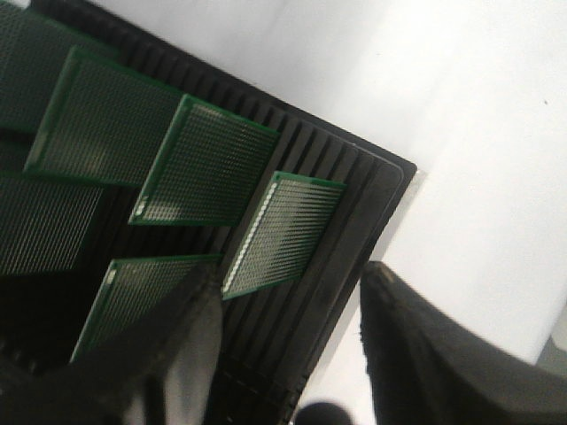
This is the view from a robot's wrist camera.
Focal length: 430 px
point (516, 402) distance to camera: 6 centimeters.
more remote of point (431, 312) and point (518, 119): Point (518, 119).
point (430, 365) → point (111, 314) length: 17 centimeters.
nearer the camera, point (508, 289) or point (430, 365): Point (430, 365).
